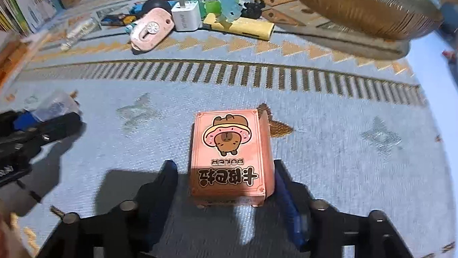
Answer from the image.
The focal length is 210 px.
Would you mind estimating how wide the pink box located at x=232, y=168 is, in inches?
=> 1.8 in
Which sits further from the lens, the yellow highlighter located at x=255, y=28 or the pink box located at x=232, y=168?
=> the yellow highlighter
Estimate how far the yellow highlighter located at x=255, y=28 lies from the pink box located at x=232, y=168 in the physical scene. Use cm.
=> 15.0 cm
